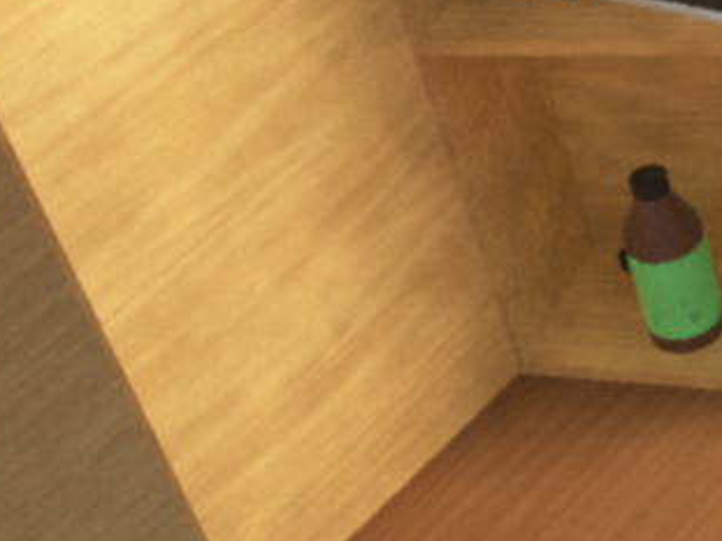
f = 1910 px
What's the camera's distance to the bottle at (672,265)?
4.7 feet
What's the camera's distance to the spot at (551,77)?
5.0 feet
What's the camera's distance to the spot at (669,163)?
5.0 feet
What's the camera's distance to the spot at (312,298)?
4.4 feet
